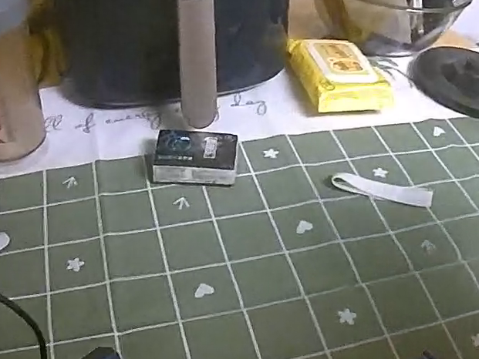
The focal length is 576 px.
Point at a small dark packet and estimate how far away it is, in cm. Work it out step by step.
Pixel: (195, 159)
Edge pixels: (151, 155), (237, 158)
Size in pixels = sqrt((237 - 151)^2 + (158 - 155)^2) = 86 px
Real size: about 7.6 cm
Distance from the camera = focal length * real size / size in pixels = 576 * 7.6 / 86 = 50.9 cm
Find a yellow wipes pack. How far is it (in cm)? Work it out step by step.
Pixel: (338, 74)
Edge pixels: (294, 78), (383, 74)
Size in pixels = sqrt((383 - 294)^2 + (78 - 74)^2) = 89 px
Real size: about 9.8 cm
Distance from the camera = focal length * real size / size in pixels = 576 * 9.8 / 89 = 63.4 cm
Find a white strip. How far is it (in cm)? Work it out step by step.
Pixel: (383, 190)
Edge pixels: (331, 180), (432, 200)
Size in pixels = sqrt((432 - 331)^2 + (200 - 180)^2) = 103 px
Real size: about 9.7 cm
Distance from the camera = focal length * real size / size in pixels = 576 * 9.7 / 103 = 54.2 cm
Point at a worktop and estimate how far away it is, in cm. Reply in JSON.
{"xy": [274, 253], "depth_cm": 46.5}
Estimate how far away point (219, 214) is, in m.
0.491
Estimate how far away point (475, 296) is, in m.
0.447
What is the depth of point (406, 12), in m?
0.615
